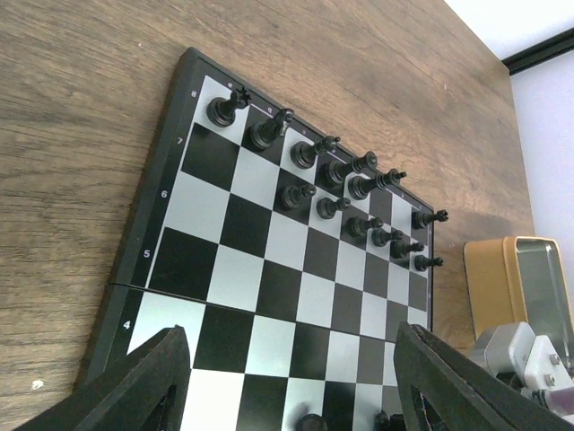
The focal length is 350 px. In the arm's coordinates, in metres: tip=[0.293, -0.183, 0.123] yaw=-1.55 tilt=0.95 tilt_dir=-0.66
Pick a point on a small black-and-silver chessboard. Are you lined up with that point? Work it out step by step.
Small black-and-silver chessboard: pixel (290, 305)
Going straight down, the gripper lands at: (146, 329)
Offset right in the picture ≈ 0.081 m
Offset up in the picture ≈ 0.012 m
Picture right, in the arm's axes = (cos(yaw), sin(yaw)) = (cos(-1.55), sin(-1.55)) = (0.021, -1.000)
Picture up, in the arm's axes = (-sin(yaw), cos(yaw)) = (1.000, 0.021)
Move = offset right × picture right + offset up × picture up = 0.081 × (0.021, -1.000) + 0.012 × (1.000, 0.021) = (0.014, -0.081) m
New position = tip + move = (0.293, -0.183) + (0.014, -0.081) = (0.307, -0.264) m
Length of the move = √(0.014² + (-0.081)²) = 0.082 m
Lined up (within 0.02 m)? 0.082 ≥ 0.02, so no
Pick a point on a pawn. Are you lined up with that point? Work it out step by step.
Pawn: pixel (291, 195)
Going straight down, the gripper lands at: (146, 329)
Offset right in the picture ≈ 0.080 m
Offset up in the picture ≈ 0.083 m
Picture right, in the arm's axes = (cos(yaw), sin(yaw)) = (cos(-1.55), sin(-1.55)) = (0.021, -1.000)
Picture up, in the arm's axes = (-sin(yaw), cos(yaw)) = (1.000, 0.021)
Move = offset right × picture right + offset up × picture up = 0.080 × (0.021, -1.000) + 0.083 × (1.000, 0.021) = (0.085, -0.078) m
New position = tip + move = (0.293, -0.183) + (0.085, -0.078) = (0.378, -0.261) m
Length of the move = √(0.085² + (-0.078)²) = 0.115 m
Lined up (within 0.02 m)? 0.115 ≥ 0.02, so no
